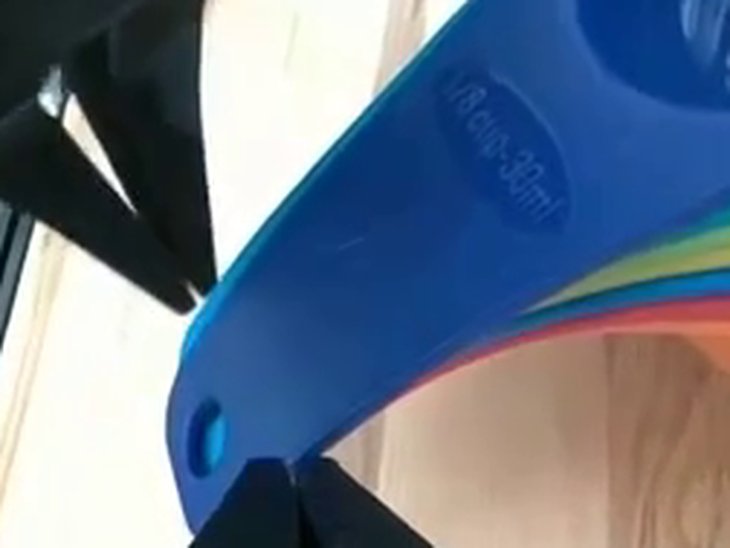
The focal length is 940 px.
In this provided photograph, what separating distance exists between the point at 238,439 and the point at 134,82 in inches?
2.21

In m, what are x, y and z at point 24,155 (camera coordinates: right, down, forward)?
(-0.051, -0.018, 0.136)

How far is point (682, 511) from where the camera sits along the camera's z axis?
0.488 feet

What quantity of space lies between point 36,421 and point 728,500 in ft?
0.569

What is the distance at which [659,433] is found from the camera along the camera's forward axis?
0.513 feet

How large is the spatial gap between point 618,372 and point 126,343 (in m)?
0.127

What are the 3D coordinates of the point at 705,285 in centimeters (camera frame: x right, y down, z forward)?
(3.6, 0.2, 11.1)

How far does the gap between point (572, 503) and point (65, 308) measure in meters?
0.159

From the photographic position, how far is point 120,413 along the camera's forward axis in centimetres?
22.8

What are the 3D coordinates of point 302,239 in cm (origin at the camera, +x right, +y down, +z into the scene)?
(-0.9, -0.5, 12.7)

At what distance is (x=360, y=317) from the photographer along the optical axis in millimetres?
117

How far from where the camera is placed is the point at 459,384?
0.180 metres

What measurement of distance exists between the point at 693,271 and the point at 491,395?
7.0cm

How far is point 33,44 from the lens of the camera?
0.065 meters

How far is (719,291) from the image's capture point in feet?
0.364

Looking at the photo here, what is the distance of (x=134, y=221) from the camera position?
156 millimetres

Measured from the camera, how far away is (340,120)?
9.05 inches
